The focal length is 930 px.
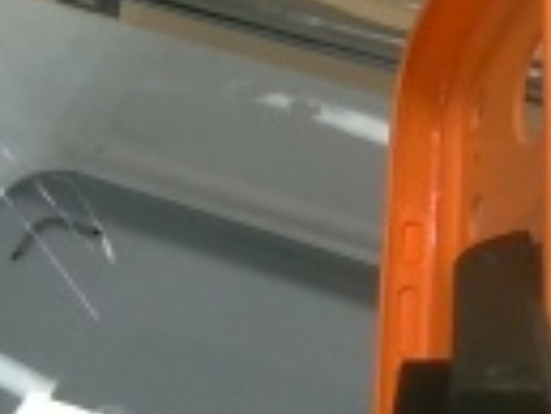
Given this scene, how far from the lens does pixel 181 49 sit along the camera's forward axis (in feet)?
1.183

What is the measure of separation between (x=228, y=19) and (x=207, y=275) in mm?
93

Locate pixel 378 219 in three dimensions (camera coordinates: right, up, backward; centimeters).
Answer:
(3.4, -0.4, -30.1)

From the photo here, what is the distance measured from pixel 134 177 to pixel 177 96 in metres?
0.036

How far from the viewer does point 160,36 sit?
36.6 cm

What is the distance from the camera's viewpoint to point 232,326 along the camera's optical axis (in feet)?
0.960

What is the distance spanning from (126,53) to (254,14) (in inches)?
5.39

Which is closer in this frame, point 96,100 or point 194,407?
point 194,407

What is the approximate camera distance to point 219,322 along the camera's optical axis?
29.4 cm

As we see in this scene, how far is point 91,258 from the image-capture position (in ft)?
1.039

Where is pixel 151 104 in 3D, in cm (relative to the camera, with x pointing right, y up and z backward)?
(-4.1, 3.5, -34.8)

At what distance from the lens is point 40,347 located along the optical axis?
11.92 inches

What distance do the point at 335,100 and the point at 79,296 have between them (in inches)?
4.21

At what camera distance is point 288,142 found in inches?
12.89

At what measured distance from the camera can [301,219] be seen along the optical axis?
30.9cm

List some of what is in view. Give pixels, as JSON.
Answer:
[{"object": "orange phone case", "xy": [548, 78]}]
